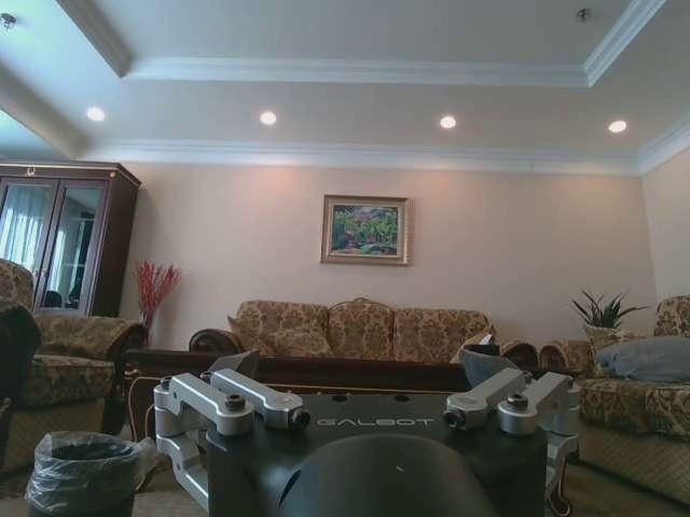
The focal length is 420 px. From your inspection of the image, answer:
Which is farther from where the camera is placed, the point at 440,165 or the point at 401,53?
the point at 440,165

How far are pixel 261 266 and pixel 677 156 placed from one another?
368.0 centimetres

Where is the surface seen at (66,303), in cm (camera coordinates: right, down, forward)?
(-224.1, 34.0, 343.1)

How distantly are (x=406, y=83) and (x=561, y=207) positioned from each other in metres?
1.907

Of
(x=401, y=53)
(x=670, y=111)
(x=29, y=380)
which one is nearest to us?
(x=29, y=380)

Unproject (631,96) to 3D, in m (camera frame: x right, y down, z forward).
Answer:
(2.193, -1.247, 3.138)

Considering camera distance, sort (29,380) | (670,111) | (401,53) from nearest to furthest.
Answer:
(29,380), (401,53), (670,111)

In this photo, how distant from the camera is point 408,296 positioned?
370.8 centimetres

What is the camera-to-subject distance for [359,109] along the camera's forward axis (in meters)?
3.449

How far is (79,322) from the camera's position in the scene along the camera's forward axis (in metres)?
2.286

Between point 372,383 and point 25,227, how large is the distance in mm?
3517

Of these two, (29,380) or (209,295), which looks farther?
(209,295)

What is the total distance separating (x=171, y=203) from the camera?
397.4 cm

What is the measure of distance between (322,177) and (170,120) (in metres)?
1.441

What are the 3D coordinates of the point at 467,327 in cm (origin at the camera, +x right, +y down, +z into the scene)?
(100.0, 52.0, 330.3)

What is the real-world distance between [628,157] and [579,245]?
1.026 meters

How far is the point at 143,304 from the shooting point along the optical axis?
3.565m

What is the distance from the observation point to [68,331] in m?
2.232

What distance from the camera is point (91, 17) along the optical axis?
2.727 m

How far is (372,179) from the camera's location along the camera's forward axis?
397.7 centimetres

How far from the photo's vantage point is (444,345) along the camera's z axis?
3.244 meters

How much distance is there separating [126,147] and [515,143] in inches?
146.37

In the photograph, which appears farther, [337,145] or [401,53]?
[337,145]
